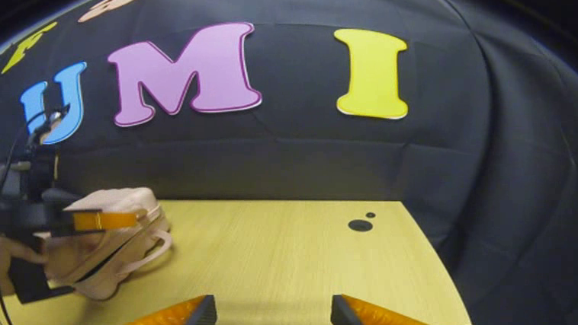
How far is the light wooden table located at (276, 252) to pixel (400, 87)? The Euclidean distance from the light wooden table located at (276, 252) to pixel (400, 87) measures 499 millimetres.
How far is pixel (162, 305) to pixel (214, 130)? The Euclidean distance from pixel (162, 305) to pixel (214, 130) measures 425 millimetres.
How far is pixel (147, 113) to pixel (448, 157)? The Euclidean distance from pixel (147, 113) to pixel (448, 157) measures 809 millimetres.
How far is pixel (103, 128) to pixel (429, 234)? The Euclidean distance from pixel (103, 128) to pixel (429, 234) measures 1128 millimetres.
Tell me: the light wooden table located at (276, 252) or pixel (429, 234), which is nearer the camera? Between the light wooden table located at (276, 252) and pixel (429, 234), the one closer to the camera is the light wooden table located at (276, 252).
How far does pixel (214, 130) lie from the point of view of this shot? From where the picture was taken, pixel (214, 130) is about 516 millimetres away.
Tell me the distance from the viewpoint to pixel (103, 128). The z-distance from the camera to pixel (103, 128) is 480 millimetres.
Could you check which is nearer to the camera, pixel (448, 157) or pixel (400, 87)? In the depth comparison of pixel (448, 157) and pixel (400, 87), the closer one is pixel (400, 87).
